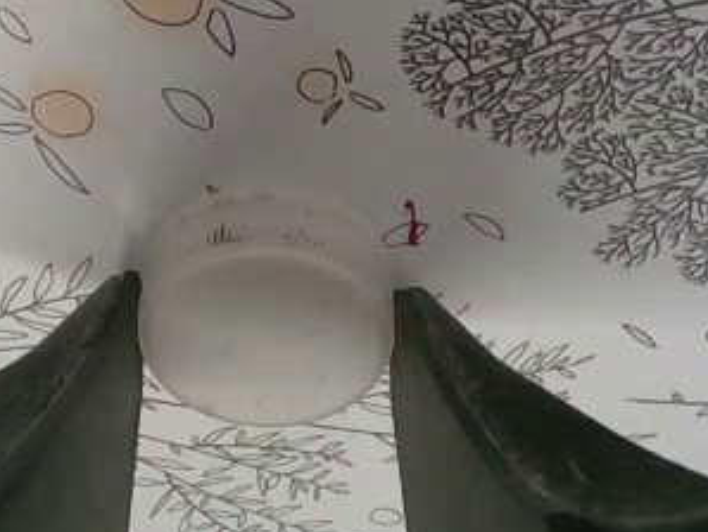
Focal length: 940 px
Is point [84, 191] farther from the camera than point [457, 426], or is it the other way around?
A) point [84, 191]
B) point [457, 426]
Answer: A) point [84, 191]
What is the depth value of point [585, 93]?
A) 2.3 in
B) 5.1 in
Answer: B) 5.1 in
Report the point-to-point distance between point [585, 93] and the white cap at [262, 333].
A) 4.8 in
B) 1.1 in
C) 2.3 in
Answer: C) 2.3 in
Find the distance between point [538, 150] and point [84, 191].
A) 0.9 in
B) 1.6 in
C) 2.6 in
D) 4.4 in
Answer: C) 2.6 in
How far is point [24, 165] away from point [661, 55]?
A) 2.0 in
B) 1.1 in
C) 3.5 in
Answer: C) 3.5 in
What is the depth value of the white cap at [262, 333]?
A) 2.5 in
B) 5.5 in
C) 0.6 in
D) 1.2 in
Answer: B) 5.5 in
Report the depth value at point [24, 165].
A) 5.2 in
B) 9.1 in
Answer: A) 5.2 in
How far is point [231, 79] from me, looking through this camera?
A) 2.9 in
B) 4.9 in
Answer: B) 4.9 in
